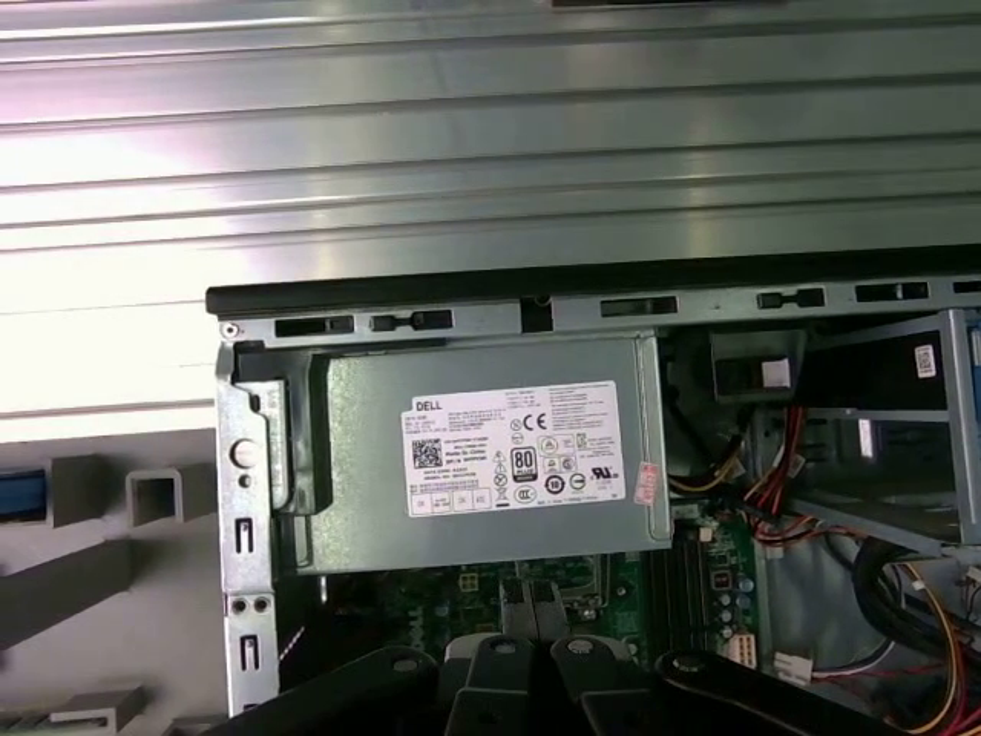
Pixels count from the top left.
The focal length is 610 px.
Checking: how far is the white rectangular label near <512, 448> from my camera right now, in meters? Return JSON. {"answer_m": 0.216}
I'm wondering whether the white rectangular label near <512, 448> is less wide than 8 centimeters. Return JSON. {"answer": true}
